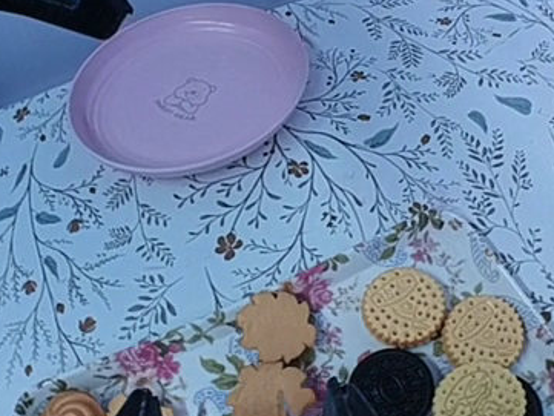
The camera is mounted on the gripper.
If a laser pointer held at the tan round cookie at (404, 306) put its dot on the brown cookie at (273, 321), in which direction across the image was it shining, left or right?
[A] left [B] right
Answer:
[A] left
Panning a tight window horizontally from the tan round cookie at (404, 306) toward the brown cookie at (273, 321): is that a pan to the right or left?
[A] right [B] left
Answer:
[B] left
